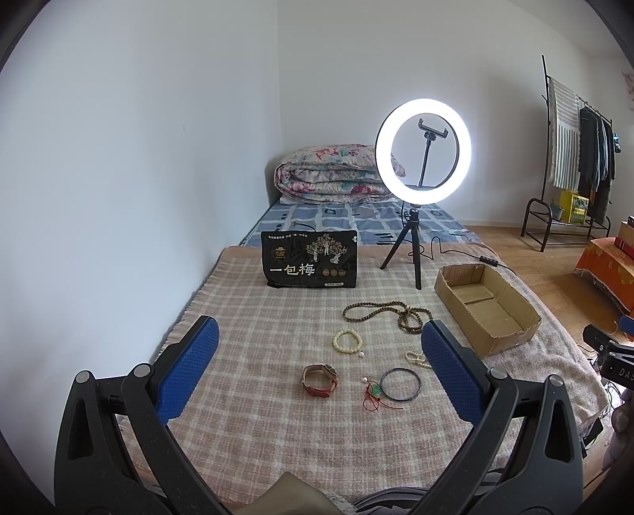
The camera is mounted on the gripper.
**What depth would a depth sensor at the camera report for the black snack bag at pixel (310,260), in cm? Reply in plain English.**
Estimated at 60.7 centimetres.

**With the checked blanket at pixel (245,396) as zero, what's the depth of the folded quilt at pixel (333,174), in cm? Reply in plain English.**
Roughly 99.8 centimetres farther from the camera.

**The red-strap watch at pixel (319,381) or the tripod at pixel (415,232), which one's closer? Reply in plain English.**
The red-strap watch, I think.

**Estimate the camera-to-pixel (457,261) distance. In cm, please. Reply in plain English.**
Around 70.4 centimetres.

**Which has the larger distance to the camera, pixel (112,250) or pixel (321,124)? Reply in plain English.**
It's pixel (321,124).

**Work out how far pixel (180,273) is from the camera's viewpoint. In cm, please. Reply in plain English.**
Its depth is about 54.4 centimetres.

